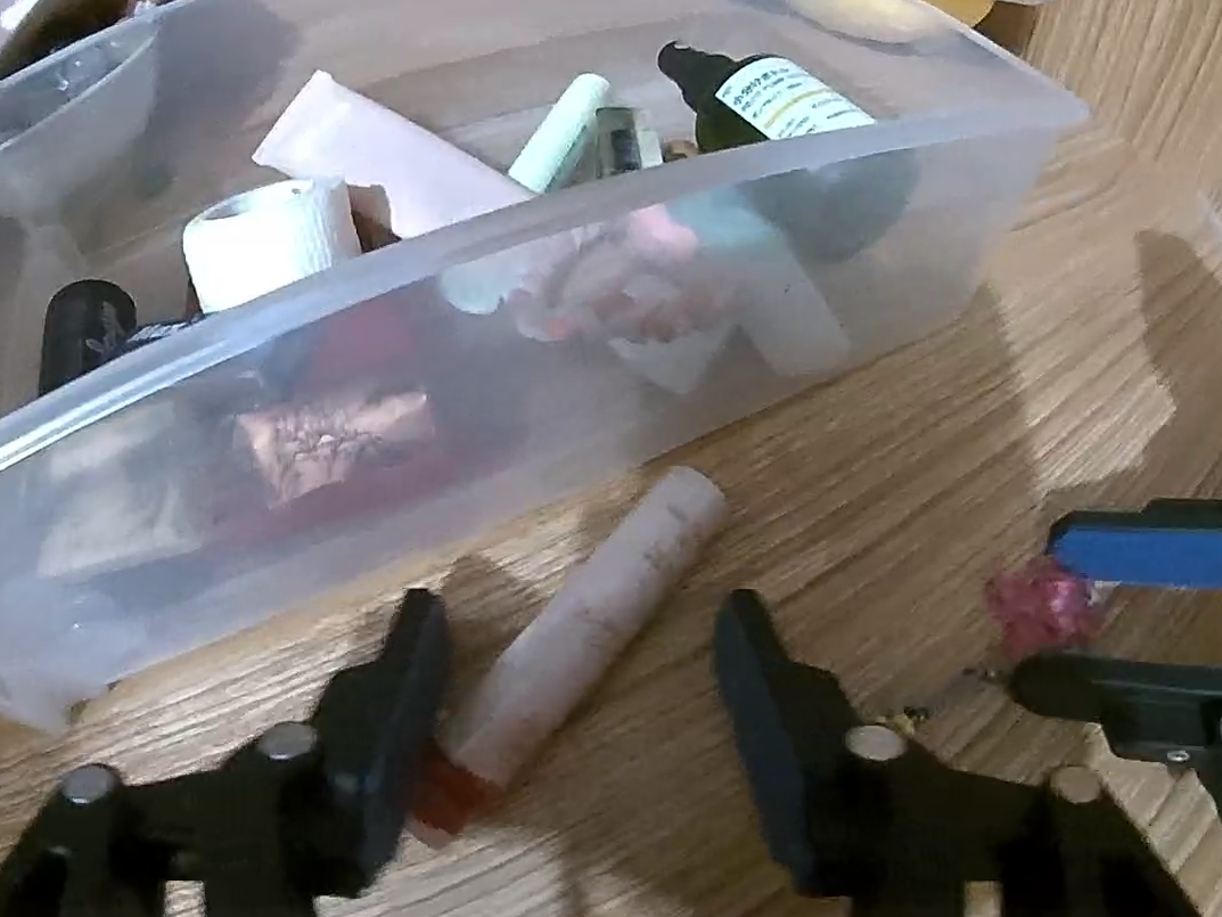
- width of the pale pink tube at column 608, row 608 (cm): 1.7
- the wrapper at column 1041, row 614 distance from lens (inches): 4.9
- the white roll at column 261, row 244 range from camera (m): 0.130
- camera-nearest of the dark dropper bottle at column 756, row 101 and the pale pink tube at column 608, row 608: pale pink tube
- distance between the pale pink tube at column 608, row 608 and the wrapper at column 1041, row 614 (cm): 9.5
